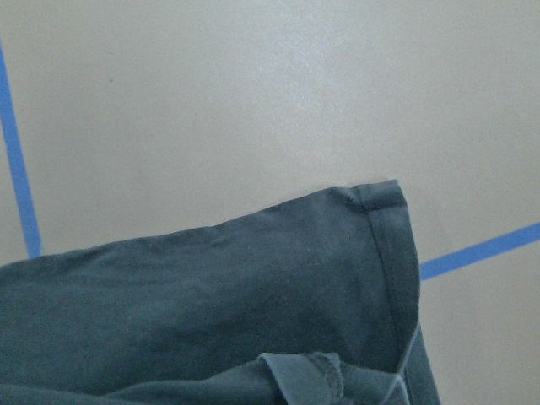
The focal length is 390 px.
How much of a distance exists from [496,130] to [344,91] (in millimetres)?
101

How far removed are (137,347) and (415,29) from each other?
274mm

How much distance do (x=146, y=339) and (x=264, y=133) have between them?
0.479 ft

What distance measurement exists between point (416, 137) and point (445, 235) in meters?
0.065

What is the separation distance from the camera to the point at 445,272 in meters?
0.234

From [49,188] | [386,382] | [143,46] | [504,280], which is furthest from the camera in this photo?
[143,46]

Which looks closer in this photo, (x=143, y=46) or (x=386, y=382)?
(x=386, y=382)

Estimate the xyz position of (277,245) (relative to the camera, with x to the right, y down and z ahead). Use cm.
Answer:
(0.4, 2.8, 24.3)

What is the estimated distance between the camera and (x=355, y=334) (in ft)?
0.768

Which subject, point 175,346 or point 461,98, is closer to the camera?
point 175,346

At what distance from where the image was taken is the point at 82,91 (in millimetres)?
266

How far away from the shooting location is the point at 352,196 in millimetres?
243

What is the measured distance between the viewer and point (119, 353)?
226 mm

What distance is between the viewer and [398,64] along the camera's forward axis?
0.264m

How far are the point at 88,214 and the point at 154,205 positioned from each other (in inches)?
1.68

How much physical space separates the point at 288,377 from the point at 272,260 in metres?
0.068

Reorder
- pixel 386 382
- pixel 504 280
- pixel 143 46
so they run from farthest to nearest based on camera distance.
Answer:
pixel 143 46 > pixel 504 280 > pixel 386 382

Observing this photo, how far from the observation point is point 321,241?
23.7 cm

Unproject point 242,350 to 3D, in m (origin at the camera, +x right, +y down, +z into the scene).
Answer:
(-0.017, 0.087, 0.227)

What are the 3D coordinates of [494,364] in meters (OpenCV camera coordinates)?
(0.127, 0.093, 0.221)

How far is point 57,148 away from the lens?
25.7 centimetres

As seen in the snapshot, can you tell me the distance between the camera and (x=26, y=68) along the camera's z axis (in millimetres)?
271

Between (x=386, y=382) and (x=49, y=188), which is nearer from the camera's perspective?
(x=386, y=382)
